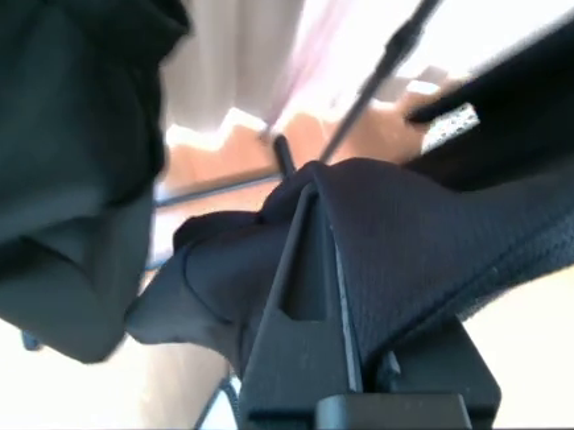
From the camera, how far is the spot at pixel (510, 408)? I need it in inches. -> about 46.2in
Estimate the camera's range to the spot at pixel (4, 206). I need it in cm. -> about 21.8cm
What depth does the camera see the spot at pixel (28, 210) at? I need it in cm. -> about 22.9cm
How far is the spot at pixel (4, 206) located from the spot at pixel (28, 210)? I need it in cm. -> about 1.2cm
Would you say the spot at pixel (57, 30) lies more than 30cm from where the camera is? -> no
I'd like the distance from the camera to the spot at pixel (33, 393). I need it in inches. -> about 41.7in
